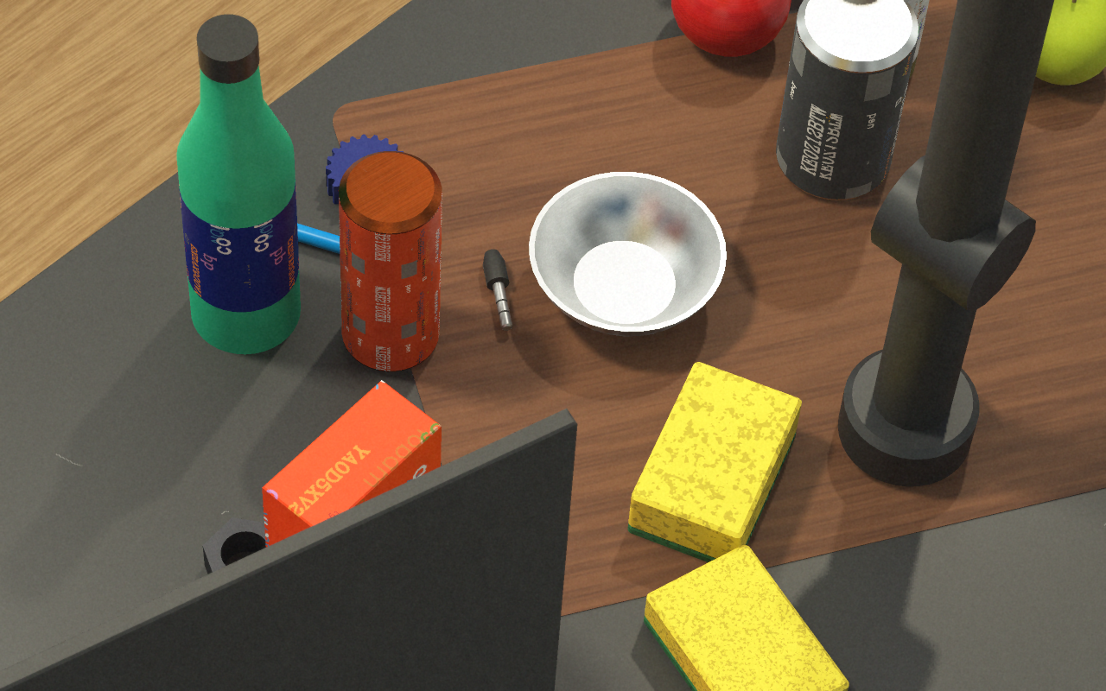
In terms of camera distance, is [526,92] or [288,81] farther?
[288,81]

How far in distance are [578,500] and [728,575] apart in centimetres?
10.0

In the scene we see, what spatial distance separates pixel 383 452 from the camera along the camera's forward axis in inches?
58.52

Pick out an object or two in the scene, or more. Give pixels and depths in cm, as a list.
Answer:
- bowl (627, 253): 177.2 cm

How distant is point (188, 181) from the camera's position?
1620 mm

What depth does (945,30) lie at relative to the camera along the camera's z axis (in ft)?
6.16

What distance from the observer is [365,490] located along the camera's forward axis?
1474 millimetres

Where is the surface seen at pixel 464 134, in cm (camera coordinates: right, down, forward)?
(-5.1, -12.1, 182.0)

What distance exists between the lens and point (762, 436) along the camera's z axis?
166.9 cm

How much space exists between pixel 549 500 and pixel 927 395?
46.4 cm

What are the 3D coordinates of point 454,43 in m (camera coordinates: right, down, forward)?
(-0.058, -0.176, 1.858)

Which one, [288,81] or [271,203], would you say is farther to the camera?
[288,81]

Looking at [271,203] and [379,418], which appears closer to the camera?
[379,418]

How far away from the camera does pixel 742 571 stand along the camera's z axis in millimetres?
1633

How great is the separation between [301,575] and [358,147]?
0.65 meters

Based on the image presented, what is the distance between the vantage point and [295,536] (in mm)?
1158

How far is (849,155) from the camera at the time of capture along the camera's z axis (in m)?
1.77

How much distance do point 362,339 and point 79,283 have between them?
16.9cm
